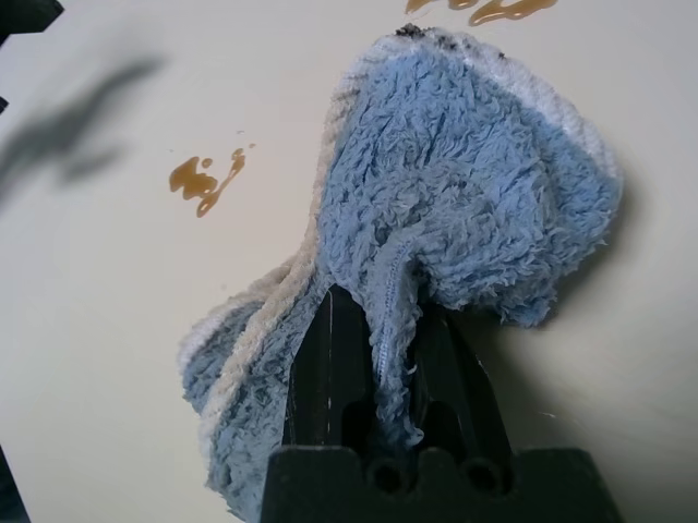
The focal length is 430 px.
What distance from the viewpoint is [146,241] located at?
0.21m

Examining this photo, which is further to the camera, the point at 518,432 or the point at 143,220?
the point at 143,220

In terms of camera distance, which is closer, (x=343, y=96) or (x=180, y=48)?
(x=343, y=96)

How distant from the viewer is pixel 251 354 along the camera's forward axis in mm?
115

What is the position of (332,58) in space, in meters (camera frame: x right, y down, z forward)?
(-0.005, -0.094, 0.197)

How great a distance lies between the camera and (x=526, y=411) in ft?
0.35

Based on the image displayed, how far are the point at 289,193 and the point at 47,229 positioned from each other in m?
0.21

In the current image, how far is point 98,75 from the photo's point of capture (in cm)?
36.1

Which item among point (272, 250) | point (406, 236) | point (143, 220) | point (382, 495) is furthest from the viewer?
point (143, 220)

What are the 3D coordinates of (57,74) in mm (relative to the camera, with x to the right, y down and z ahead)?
(-278, -182, 413)

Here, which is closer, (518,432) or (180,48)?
(518,432)

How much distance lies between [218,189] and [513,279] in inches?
5.70

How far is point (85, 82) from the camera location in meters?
0.37

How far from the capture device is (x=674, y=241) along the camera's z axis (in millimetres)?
105

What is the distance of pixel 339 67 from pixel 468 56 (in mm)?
91

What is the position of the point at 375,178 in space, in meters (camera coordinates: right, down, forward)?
(0.009, -0.022, 0.113)

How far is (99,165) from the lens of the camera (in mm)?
285

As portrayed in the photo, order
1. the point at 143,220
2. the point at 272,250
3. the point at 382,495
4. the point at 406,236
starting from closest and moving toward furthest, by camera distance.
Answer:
the point at 382,495
the point at 406,236
the point at 272,250
the point at 143,220

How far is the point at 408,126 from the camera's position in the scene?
0.11 metres

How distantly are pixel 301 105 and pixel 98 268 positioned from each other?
5.46 inches

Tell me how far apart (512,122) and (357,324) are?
0.06 m

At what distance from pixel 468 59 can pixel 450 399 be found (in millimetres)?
87

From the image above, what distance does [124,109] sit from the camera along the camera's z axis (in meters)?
0.30
